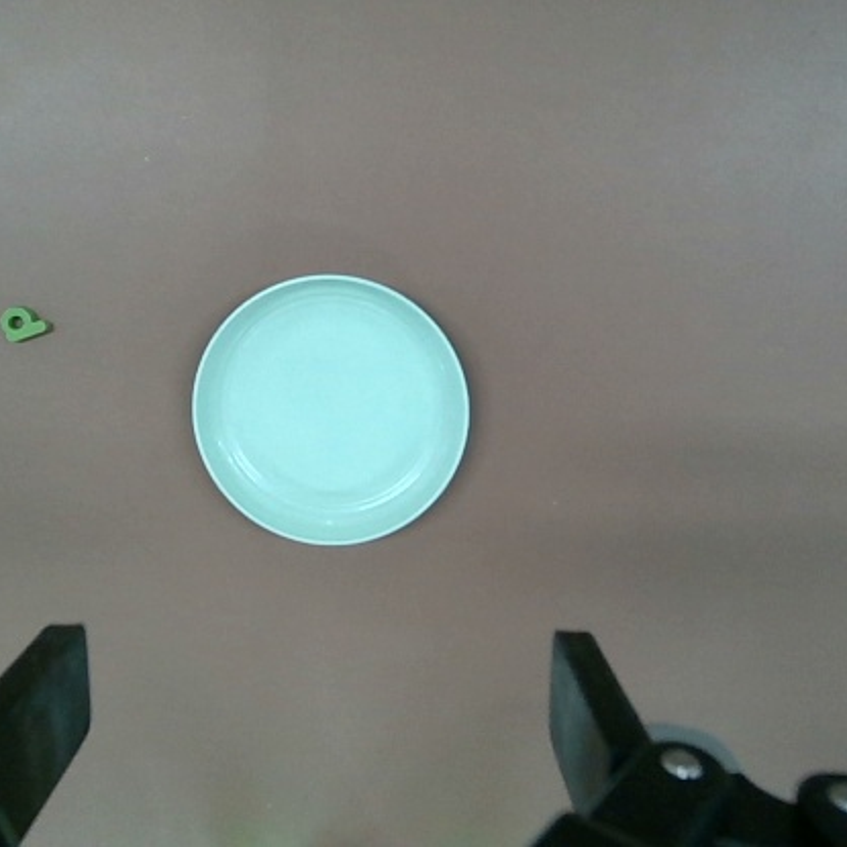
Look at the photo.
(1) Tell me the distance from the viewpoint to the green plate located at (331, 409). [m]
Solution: 0.588
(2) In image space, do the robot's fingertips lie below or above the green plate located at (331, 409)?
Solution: below
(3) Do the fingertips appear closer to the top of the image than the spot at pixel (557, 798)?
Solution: yes
